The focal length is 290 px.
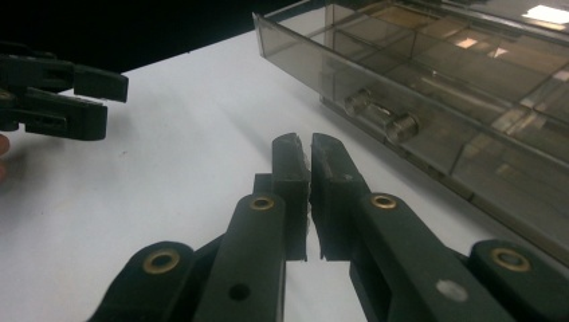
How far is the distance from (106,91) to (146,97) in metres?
0.066

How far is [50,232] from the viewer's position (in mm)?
200

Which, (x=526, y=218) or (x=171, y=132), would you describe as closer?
(x=526, y=218)

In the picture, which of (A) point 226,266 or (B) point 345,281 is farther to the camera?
(B) point 345,281

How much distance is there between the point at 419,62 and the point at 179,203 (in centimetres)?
19.0

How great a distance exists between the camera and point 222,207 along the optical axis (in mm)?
207

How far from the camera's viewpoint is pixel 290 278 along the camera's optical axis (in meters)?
0.168

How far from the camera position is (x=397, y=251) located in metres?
0.056

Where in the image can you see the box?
(435, 86)

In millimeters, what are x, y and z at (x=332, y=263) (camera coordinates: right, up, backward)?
(29, -61, -173)

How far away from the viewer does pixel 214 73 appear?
343 mm

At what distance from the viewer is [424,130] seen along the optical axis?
0.392 ft

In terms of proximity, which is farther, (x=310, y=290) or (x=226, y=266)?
(x=310, y=290)

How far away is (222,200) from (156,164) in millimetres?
73

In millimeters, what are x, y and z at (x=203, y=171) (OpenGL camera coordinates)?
(-64, -8, -233)

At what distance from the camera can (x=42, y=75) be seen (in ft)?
0.748

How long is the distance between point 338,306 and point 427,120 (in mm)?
106

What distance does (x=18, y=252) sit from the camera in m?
0.191
